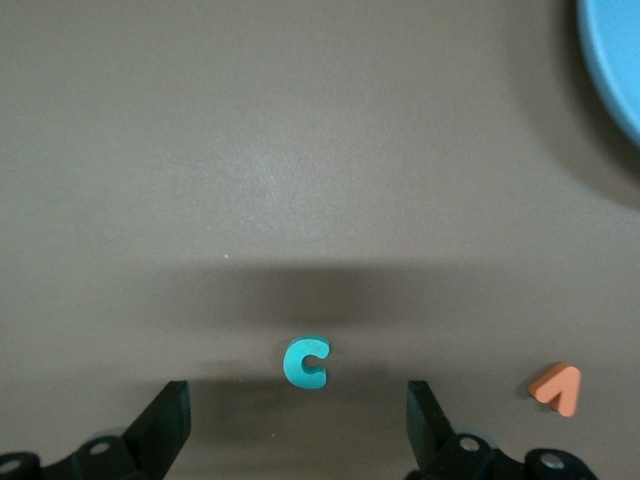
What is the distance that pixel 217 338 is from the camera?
19.0cm

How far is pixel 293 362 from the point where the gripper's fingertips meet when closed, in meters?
0.02

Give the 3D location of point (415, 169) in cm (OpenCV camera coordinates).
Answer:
(4.6, -3.8, 19.5)

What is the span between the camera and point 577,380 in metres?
0.20

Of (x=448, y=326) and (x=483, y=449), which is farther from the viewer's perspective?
(x=448, y=326)

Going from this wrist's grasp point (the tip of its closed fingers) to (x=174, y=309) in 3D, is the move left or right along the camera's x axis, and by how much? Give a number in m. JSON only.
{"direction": "left", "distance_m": 0.062}

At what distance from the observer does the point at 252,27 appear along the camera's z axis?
188 millimetres

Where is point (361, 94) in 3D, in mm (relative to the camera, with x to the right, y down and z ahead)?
(19, -74, 192)

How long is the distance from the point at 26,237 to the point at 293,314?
13.3 cm

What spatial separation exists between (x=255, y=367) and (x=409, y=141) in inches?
5.37

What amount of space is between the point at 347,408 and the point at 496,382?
0.08m

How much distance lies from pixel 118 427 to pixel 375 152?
185 mm

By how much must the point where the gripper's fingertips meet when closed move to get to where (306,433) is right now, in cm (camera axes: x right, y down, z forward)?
(0.2, 3.3, 2.9)

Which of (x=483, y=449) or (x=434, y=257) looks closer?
(x=483, y=449)

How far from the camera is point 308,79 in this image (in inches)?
7.49

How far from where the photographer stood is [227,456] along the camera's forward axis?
0.19m

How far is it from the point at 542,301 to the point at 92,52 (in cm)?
25.6

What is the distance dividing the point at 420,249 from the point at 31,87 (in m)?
0.20

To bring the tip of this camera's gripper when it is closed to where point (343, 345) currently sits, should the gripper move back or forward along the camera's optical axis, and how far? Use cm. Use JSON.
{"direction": "forward", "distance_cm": 3.0}

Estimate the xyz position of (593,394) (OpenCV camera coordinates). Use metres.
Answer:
(0.143, 0.079, 0.203)

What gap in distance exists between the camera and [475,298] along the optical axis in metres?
0.20

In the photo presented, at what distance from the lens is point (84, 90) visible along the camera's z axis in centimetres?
18.4

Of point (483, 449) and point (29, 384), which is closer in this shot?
point (483, 449)

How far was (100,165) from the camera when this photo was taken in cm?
18.5

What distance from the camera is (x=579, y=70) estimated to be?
0.653 feet
